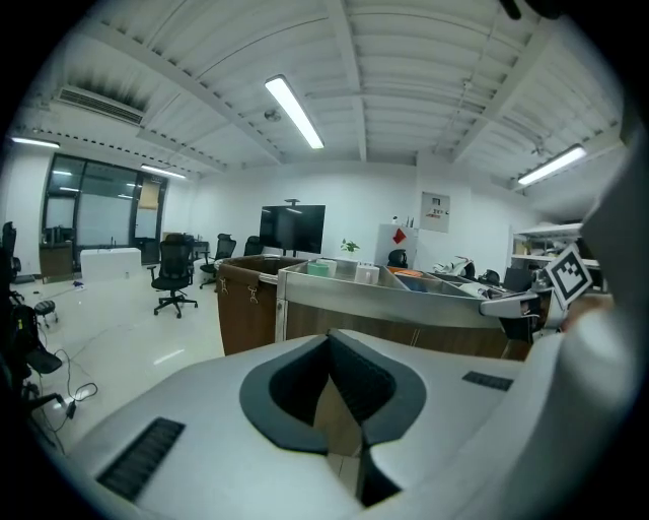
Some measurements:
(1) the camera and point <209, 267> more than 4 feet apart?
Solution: yes
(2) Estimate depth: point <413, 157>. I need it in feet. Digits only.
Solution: 7
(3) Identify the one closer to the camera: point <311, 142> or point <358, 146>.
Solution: point <311, 142>
